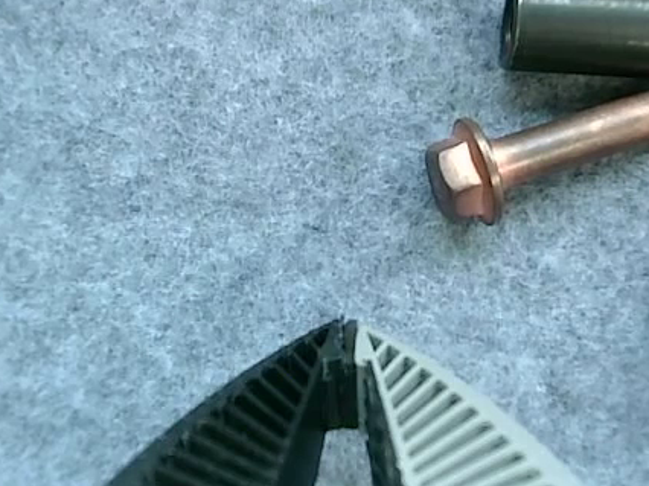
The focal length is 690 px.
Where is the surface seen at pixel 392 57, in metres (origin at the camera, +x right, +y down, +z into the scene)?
(0.013, -0.037, 0.135)

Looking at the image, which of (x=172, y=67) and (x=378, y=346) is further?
(x=172, y=67)

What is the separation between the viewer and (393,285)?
0.132 metres

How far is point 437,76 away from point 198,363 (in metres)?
0.072

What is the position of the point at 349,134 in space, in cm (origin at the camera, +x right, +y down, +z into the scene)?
(0.5, -2.1, 13.4)

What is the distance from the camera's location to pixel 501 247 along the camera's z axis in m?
0.131

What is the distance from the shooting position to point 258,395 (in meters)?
0.108

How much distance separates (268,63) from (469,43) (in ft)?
0.131

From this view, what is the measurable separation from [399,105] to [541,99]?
28 mm

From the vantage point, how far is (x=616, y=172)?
130mm

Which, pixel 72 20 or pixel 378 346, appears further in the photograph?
pixel 72 20

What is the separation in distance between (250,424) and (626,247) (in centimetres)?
7.8

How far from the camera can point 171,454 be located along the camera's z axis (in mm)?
93

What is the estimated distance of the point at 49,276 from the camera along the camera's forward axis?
13.6cm

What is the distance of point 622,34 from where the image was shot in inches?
4.65

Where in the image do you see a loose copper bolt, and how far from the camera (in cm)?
[611,133], 12.1 cm

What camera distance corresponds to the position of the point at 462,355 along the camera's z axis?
13.0cm
